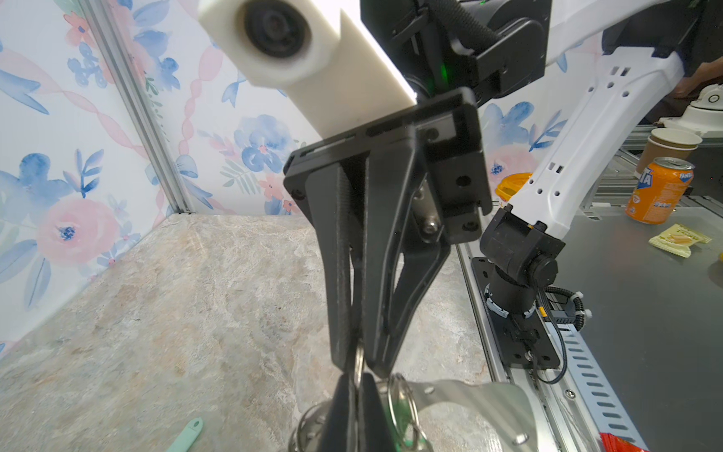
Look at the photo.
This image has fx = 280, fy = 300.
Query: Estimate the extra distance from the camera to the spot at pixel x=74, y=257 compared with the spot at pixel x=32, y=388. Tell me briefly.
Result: About 6.1 inches.
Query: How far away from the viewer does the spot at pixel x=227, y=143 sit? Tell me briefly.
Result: About 26.2 inches.
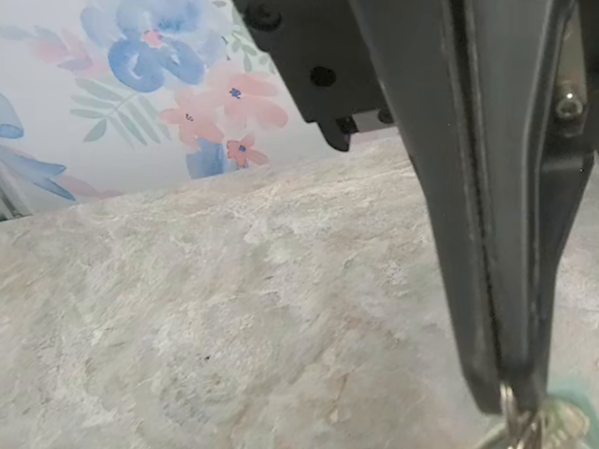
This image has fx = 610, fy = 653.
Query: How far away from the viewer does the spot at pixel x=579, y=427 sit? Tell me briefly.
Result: About 12.4 inches.
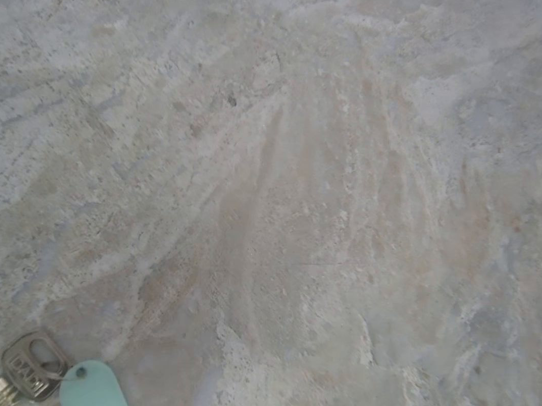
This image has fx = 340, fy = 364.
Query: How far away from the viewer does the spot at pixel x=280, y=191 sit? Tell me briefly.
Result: About 7.3 inches.
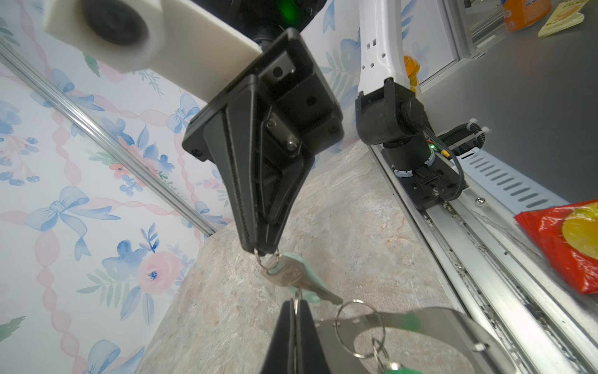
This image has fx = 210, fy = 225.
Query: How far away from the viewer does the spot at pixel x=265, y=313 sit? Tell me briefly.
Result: About 14.6 inches.
